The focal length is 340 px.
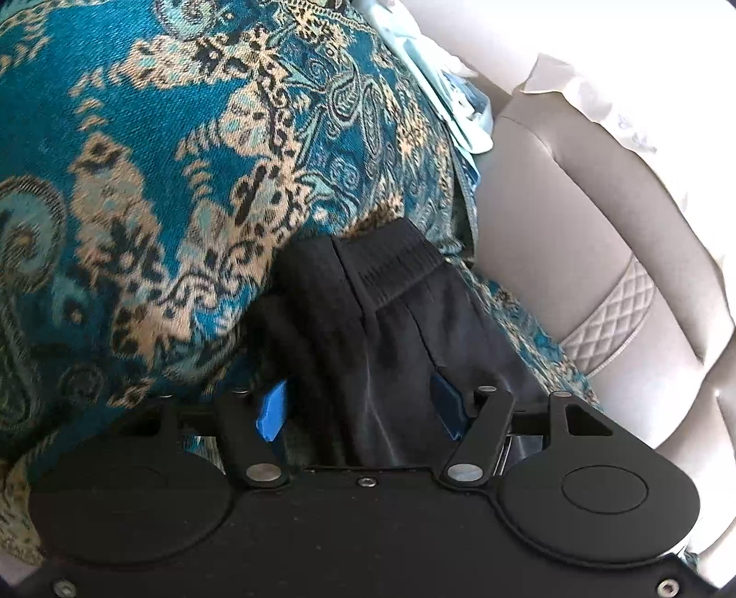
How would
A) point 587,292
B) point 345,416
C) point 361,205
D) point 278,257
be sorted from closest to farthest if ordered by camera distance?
point 345,416
point 278,257
point 361,205
point 587,292

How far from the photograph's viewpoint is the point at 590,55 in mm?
583

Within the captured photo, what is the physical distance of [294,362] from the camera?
13.9cm

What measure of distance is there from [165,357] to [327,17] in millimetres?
223

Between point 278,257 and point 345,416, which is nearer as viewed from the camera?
point 345,416

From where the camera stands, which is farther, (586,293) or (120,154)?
(586,293)

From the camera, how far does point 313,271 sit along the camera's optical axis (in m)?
0.161

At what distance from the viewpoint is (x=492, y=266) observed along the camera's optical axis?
20.08 inches

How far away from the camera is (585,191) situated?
1.608 feet

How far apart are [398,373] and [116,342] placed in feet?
0.433

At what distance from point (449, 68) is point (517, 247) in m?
0.381

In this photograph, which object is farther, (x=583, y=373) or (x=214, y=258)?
(x=583, y=373)

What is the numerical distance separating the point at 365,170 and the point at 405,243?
0.186 ft

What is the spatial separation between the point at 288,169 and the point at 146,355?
100mm

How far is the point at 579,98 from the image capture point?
462 mm

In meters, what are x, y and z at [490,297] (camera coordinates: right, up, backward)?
(0.178, -0.014, -0.468)

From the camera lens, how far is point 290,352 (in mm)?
141

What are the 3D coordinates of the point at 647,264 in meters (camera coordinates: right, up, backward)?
(0.509, 0.042, -0.463)

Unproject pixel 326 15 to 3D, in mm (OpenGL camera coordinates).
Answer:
(-26, 181, -173)

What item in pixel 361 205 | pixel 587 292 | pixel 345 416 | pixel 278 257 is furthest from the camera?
pixel 587 292

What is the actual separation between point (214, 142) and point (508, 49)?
910 millimetres

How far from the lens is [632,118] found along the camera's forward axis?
0.446 m

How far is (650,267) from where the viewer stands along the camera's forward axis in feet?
1.512
